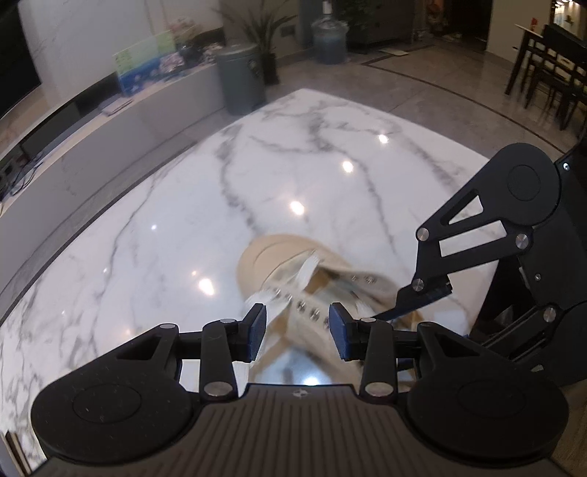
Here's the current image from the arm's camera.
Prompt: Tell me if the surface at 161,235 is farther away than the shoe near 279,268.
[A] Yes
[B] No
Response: [A]

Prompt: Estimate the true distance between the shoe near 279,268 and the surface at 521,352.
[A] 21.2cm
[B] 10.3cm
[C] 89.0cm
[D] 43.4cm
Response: [A]

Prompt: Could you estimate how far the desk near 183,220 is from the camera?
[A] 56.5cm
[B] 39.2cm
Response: [B]

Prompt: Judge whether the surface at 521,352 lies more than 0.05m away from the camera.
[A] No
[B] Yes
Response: [B]

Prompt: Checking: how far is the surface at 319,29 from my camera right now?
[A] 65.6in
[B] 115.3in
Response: [A]

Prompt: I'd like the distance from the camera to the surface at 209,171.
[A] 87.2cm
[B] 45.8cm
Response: [B]

